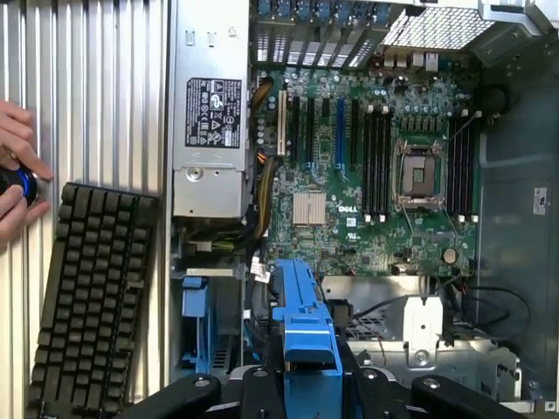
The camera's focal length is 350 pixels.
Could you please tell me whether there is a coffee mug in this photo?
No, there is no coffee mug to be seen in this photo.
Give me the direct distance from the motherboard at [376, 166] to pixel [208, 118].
26.0 cm
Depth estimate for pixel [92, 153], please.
47.7 cm
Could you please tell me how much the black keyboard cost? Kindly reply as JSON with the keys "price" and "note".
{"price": null, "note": "I'm sorry, but the keyboard's price can't be told from the photo."}
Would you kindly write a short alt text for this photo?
An open desktop computer case seen from above, with a green circuit board inside, a dark keyboard to its left and a person's hand at the left edge.
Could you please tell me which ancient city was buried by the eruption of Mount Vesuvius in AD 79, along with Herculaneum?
Pompeii was buried by that eruption, along with Herculaneum.
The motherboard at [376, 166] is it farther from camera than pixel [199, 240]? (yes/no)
yes
